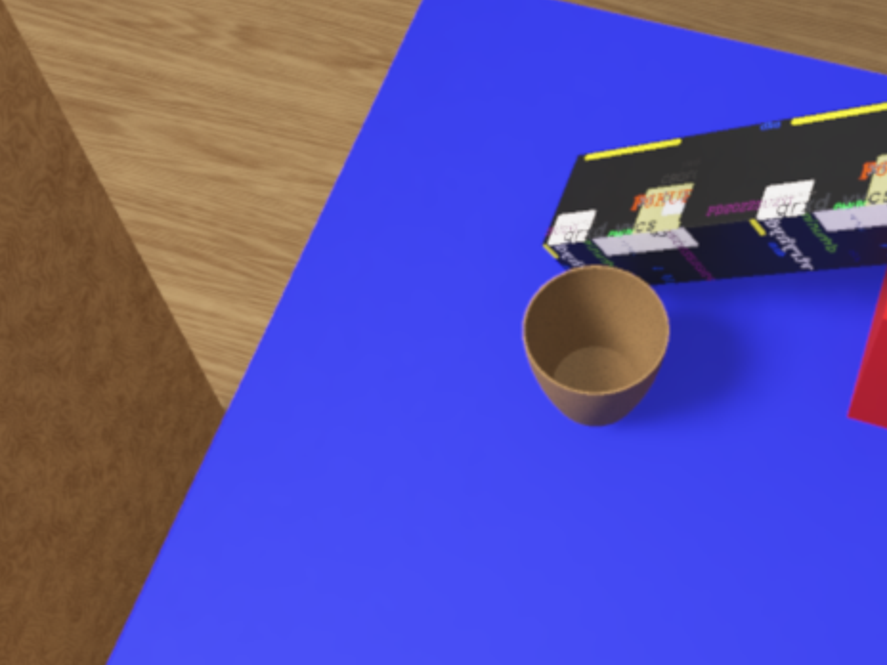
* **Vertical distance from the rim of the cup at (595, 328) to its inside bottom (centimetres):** 5.6
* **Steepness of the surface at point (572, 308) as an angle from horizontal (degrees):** 79
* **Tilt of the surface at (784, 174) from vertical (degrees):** 55
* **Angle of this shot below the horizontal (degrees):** 61
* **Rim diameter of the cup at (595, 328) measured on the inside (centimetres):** 6.2
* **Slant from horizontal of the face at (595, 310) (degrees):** 78
